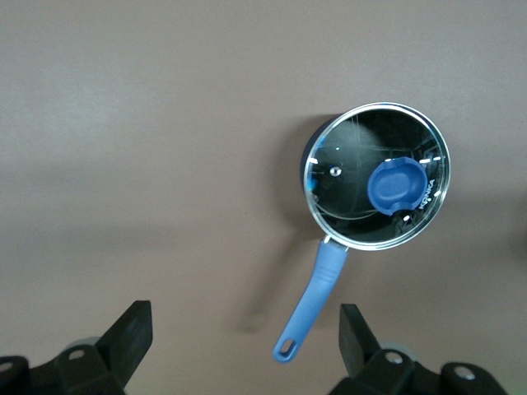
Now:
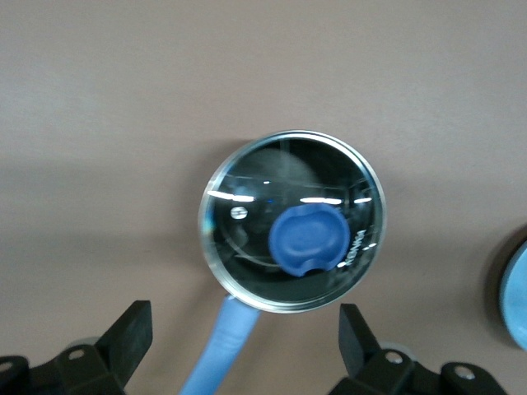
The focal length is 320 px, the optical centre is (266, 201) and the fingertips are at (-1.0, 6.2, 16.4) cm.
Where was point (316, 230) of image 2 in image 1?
[401, 179]
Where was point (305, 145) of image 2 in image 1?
[379, 115]
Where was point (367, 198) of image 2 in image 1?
[429, 158]
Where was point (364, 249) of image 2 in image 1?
[432, 196]
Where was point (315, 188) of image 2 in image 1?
[384, 150]
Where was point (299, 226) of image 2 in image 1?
[388, 177]
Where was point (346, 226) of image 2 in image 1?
[425, 174]
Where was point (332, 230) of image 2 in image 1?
[414, 178]
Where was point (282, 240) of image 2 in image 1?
[376, 189]
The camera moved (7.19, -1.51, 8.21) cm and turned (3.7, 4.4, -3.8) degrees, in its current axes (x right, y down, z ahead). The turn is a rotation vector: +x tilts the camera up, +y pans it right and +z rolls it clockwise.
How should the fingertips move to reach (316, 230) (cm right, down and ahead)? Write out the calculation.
Same point in image 1: (401, 179)
Lens distortion: small
With the camera's turn undone = (401, 179) rotated by (-3.7, -4.4, 3.8) degrees = (373, 208)
Parallax in x = 373 - 316 = 57 px
Pixels from centre = 373 - 266 = 107 px
Depth = (focal length · move right - pixels from centre · move ahead) / parallax = (320 · 7.19 - 107 · 8.21) / 57 = (2300.8 - 878.47) / 57 = 1422.33 / 57 = 25.0 cm
Right of the camera = (x - centre x) · depth / focal length = (316 - 266) · 25.0 / 320 = 3.9 cm
Down from the camera = (y - centre y) · depth / focal length = (230 - 201) · 25.0 / 320 = 2.3 cm
Offset = (right, down, depth) - fingertips = (3.9, 2.3, 25.0) - (-1.0, 6.2, 16.4) = (4.9, -3.9, 8.6) cm
Between the fingers? no
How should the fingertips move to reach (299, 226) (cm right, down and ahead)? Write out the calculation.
Same point in image 1: (388, 177)
Lens distortion: small
With the camera's turn undone = (388, 177) rotated by (-3.7, -4.4, 3.8) degrees = (361, 205)
Parallax in x = 361 - 299 = 62 px
Pixels from centre = 361 - 266 = 95 px
Depth = (focal length · move right - pixels from centre · move ahead) / parallax = (320 · 7.19 - 95 · 8.21) / 62 = (2300.8 - 779.95) / 62 = 1520.85 / 62 = 24.5 cm
Right of the camera = (x - centre x) · depth / focal length = (299 - 266) · 24.5 / 320 = 2.5 cm
Down from the camera = (y - centre y) · depth / focal length = (226 - 201) · 24.5 / 320 = 1.9 cm
Offset = (right, down, depth) - fingertips = (2.5, 1.9, 24.5) - (-1.0, 6.2, 16.4) = (3.5, -4.3, 8.1) cm
Between the fingers? no
